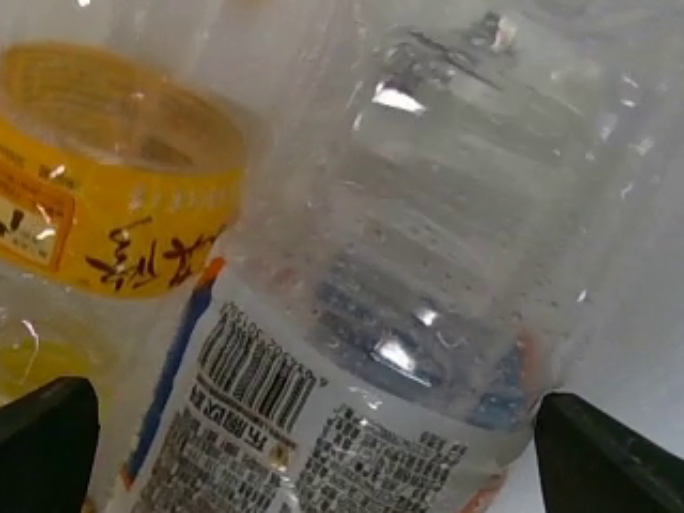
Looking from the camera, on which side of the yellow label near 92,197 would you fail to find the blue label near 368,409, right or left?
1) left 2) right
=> 1)
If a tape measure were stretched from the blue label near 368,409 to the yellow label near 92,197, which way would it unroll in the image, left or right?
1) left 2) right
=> 1)
